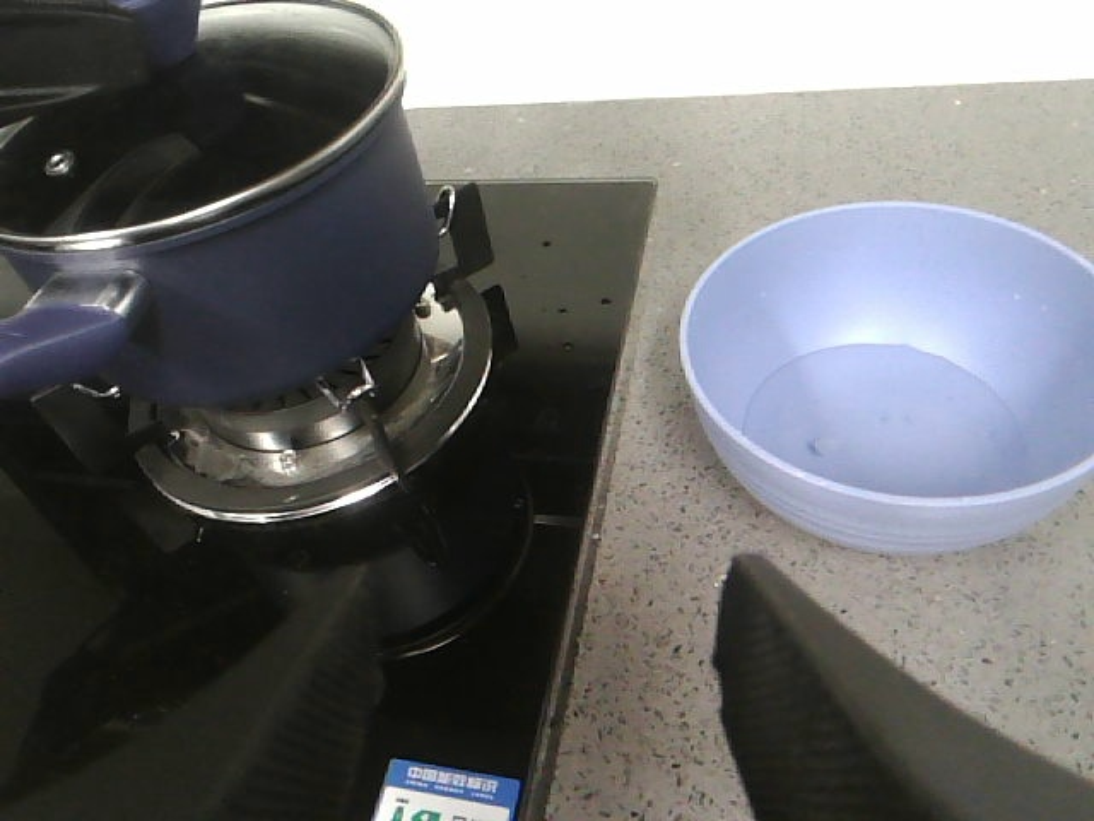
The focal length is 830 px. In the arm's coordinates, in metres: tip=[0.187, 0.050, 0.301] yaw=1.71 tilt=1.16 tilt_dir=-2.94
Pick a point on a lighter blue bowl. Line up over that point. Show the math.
Lighter blue bowl: pixel (886, 354)
Going straight down, the gripper lands: below the image
Gap right in the image: about 0.122 m
Gap up in the image: about 0.207 m
Image right, in the arm's axes = (cos(yaw), sin(yaw)) = (cos(1.71), sin(1.71)) = (-0.139, 0.990)
Image up, in the arm's axes = (-sin(yaw), cos(yaw)) = (-0.990, -0.139)
Move = gap right * image right + gap up * image up = 0.122 * (-0.139, 0.990) + 0.207 * (-0.990, -0.139) = (-0.222, 0.092) m
New position = tip + move = (0.187, 0.050) + (-0.222, 0.092) = (-0.035, 0.142) m
Distance to move = sqrt((-0.222)^2 + 0.092^2) = 0.240 m
Already lined up (within 0.02 m)? 0.240 >= 0.02, so no
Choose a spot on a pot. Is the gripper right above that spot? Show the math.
Pot: pixel (217, 223)
Going straight down, the gripper lands: below the image
Gap right in the image: about -0.108 m
Gap up in the image: about 0.170 m
Image right, in the arm's axes = (cos(yaw), sin(yaw)) = (cos(1.71), sin(1.71)) = (-0.139, 0.990)
Image up, in the arm's axes = (-sin(yaw), cos(yaw)) = (-0.990, -0.139)
Move = gap right * image right + gap up * image up = -0.108 * (-0.139, 0.990) + 0.170 * (-0.990, -0.139) = (-0.153, -0.131) m
New position = tip + move = (0.187, 0.050) + (-0.153, -0.131) = (0.034, -0.081) m
Distance to move = sqrt((-0.153)^2 + (-0.131)^2) = 0.201 m
Lined up (within 0.02 m)? 0.201 >= 0.02, so no
